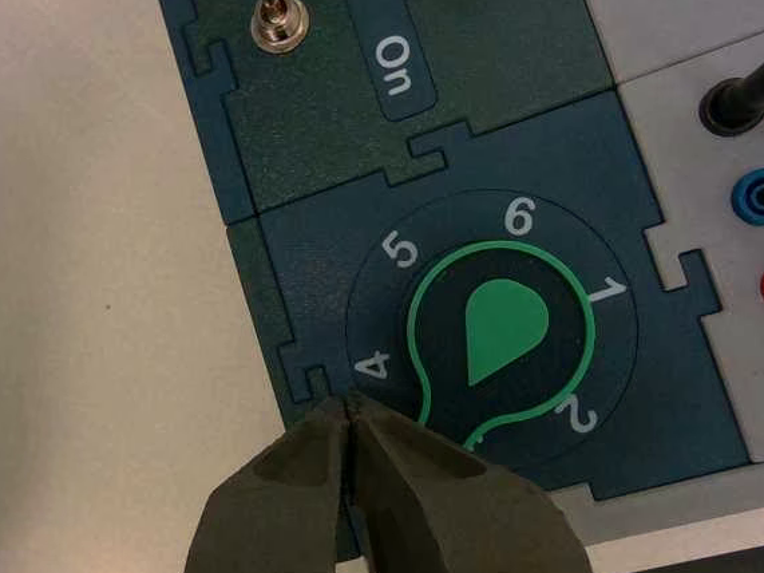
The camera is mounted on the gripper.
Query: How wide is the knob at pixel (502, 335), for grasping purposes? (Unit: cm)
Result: 4.1 centimeters.
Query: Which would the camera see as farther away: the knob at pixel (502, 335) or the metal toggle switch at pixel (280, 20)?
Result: The metal toggle switch.
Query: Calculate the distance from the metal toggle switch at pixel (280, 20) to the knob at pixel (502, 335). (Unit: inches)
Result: 4.1 inches.
